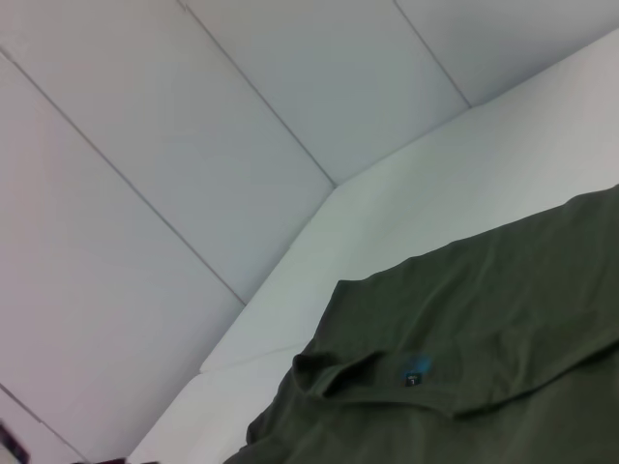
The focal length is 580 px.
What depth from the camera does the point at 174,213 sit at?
1171 mm

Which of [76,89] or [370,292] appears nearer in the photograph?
[370,292]

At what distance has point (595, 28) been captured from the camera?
1.03m

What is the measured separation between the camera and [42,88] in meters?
1.06

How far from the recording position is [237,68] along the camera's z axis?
1358mm

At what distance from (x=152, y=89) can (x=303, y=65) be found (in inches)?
13.08

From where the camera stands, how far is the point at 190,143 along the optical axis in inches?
48.10

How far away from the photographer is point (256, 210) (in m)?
1.29

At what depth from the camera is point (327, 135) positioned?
4.539 feet

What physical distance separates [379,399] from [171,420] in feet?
1.75

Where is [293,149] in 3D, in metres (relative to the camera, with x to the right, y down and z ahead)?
(-0.050, -0.202, 1.384)

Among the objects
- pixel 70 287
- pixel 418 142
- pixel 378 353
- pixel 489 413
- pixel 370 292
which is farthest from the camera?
pixel 418 142

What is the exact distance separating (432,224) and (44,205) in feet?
2.18

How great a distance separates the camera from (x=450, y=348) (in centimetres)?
53.3

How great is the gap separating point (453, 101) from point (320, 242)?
1.329 feet

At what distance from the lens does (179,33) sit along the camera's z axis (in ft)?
4.22

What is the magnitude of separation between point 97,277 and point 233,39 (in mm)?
622

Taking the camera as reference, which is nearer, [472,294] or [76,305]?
[472,294]

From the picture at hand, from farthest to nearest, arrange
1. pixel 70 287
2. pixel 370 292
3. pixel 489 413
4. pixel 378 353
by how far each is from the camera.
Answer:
pixel 70 287 → pixel 370 292 → pixel 378 353 → pixel 489 413

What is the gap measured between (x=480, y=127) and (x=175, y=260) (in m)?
0.63

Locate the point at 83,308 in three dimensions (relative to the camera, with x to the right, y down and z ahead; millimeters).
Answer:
(-404, 130, 1034)

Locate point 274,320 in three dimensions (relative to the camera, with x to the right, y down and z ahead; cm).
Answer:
(-6.9, 14.6, 99.5)

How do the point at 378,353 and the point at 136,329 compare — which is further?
the point at 136,329
